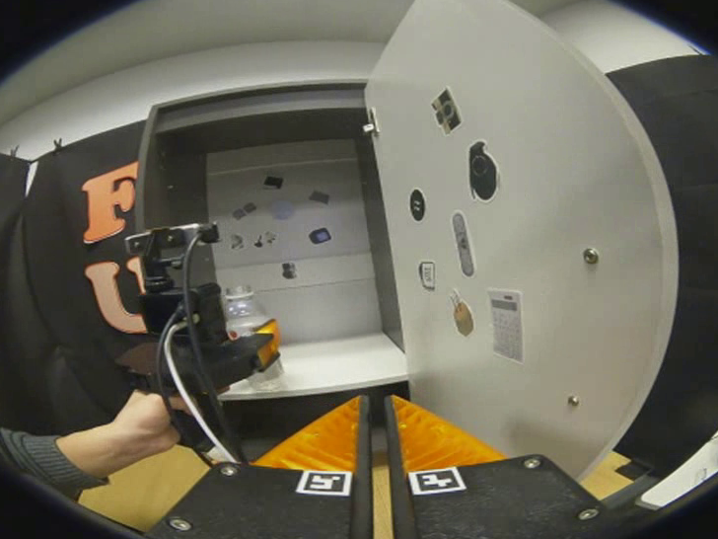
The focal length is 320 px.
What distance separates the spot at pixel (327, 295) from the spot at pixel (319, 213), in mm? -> 262 mm.
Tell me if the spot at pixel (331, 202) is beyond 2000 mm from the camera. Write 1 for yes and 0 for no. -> 0
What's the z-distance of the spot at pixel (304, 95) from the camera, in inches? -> 20.0 in.
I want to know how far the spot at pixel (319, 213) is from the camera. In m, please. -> 0.852 m.
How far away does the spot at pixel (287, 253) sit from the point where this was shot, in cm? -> 84.4 cm.
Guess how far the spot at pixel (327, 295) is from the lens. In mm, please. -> 887 mm.
